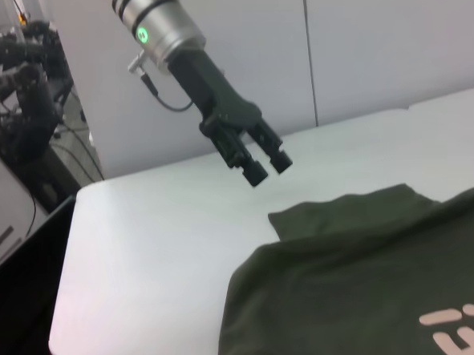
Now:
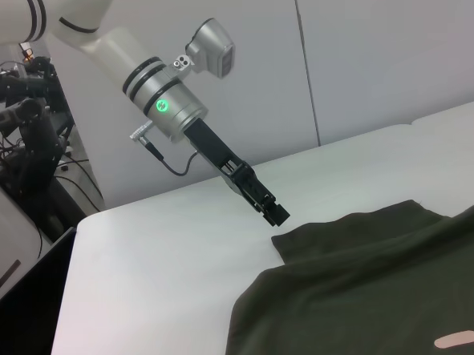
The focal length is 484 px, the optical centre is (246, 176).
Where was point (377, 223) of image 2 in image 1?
[370, 204]
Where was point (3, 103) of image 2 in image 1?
[0, 67]
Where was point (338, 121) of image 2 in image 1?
[337, 103]
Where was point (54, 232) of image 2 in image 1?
[47, 200]
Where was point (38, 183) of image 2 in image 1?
[33, 149]
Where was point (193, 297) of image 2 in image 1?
[191, 268]
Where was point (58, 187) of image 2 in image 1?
[52, 154]
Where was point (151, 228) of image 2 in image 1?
[150, 200]
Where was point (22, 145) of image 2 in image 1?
[19, 111]
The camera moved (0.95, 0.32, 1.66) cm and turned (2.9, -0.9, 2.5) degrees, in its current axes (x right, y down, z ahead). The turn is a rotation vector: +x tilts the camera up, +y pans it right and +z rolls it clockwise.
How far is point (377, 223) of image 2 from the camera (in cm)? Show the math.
Same point in image 1: (370, 204)
Lens distortion: small
Corrected for the turn = (370, 204) rotated by (-2.9, 0.9, -2.5) degrees = (380, 223)
Disparity in x = 380 - 377 = 3 px, too small to triangulate
Estimated depth ≈ 58.3 cm
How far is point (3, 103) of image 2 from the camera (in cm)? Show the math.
Same point in image 1: (0, 67)
Lens distortion: small
Corrected for the turn = (0, 67) rotated by (-2.9, 0.9, -2.5) degrees = (8, 104)
Disparity in x = 8 - 3 = 5 px, too small to triangulate
Estimated depth ≈ 156.8 cm
